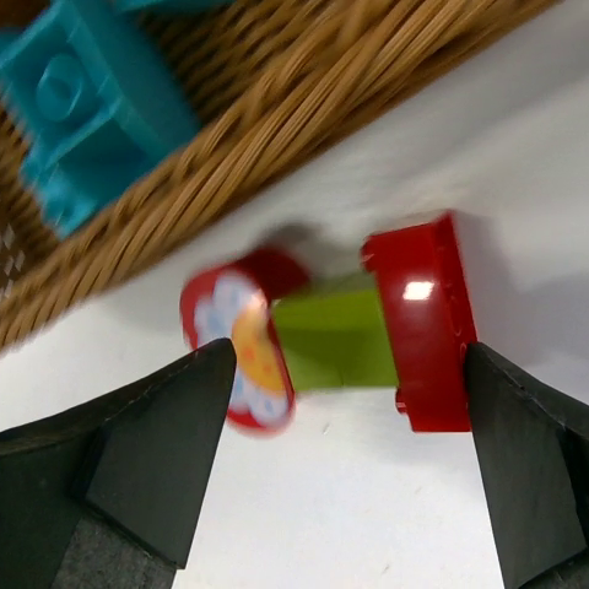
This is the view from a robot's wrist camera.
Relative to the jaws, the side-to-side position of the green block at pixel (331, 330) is 5 millimetres left.
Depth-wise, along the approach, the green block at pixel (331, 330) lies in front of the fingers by 6 millimetres.
